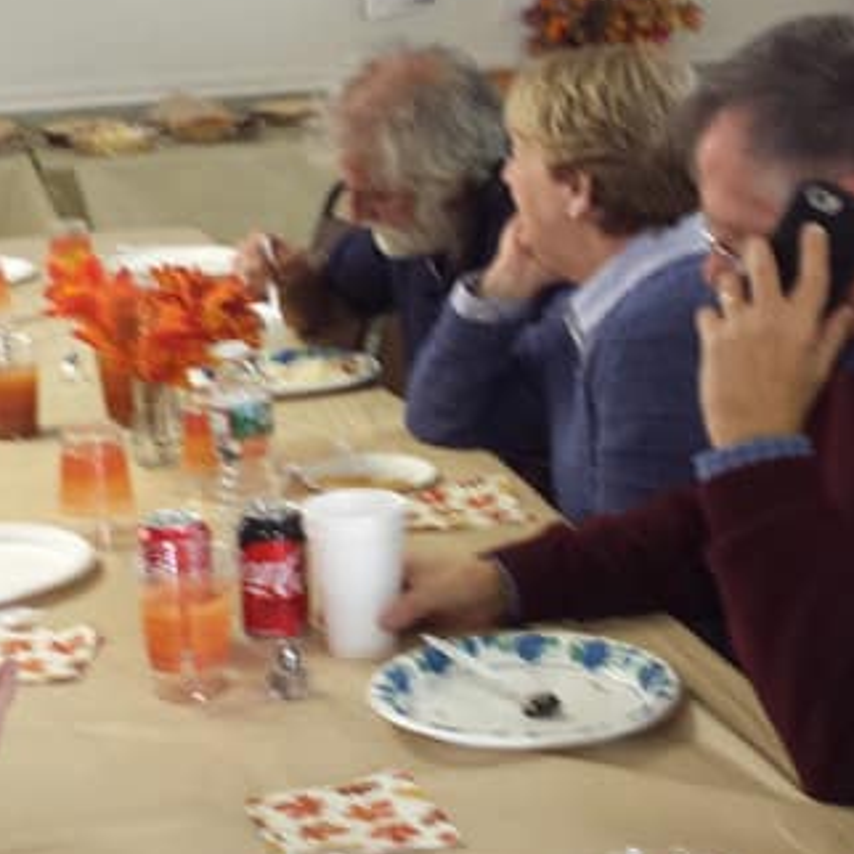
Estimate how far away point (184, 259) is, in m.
4.039
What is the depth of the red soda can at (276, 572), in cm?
192.6
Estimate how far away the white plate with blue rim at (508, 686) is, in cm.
181.4
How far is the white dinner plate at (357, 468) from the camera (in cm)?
256.7
